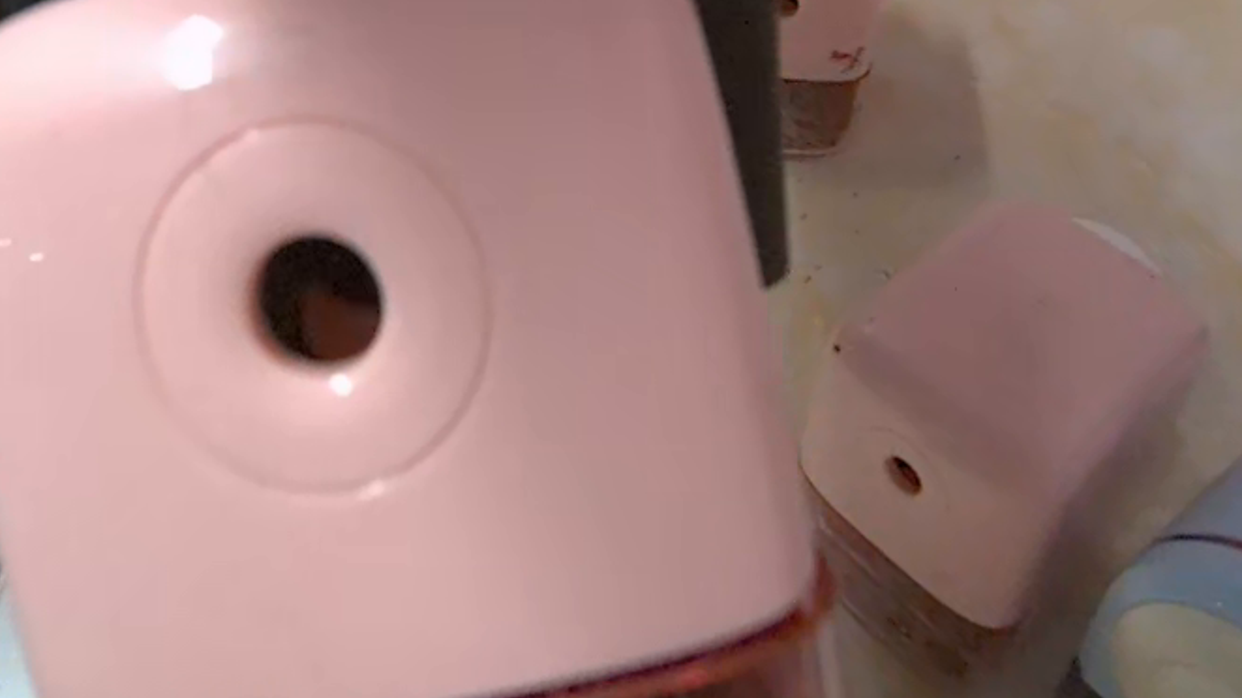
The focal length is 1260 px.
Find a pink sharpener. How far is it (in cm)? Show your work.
Pixel: (336, 194)
Opposite edges: (18, 623), (790, 457)
Size in pixels = sqrt((790 - 18)**2 + (623 - 457)**2) = 790 px
Real size ~ 4.9 cm
Depth = focal length * real size / size in pixels = 1260 * 4.9 / 790 = 7.8 cm
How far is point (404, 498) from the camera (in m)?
0.076
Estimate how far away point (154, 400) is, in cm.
7.7
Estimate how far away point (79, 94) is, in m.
0.076
